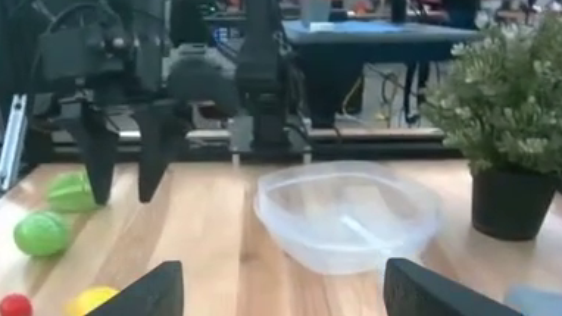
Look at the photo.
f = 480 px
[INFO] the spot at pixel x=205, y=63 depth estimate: 0.375 m.
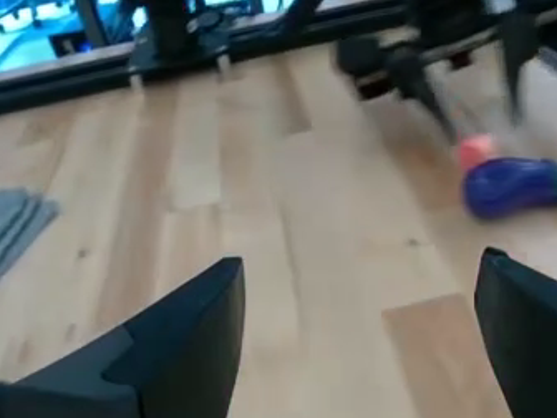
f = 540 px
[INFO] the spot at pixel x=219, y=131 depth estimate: 0.523 m.
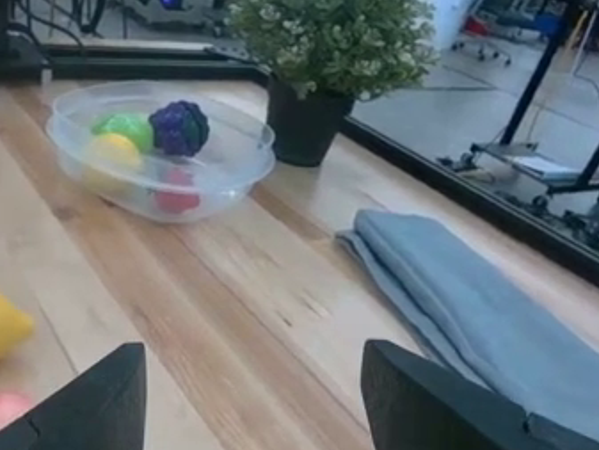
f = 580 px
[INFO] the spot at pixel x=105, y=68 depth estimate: 0.679 m.
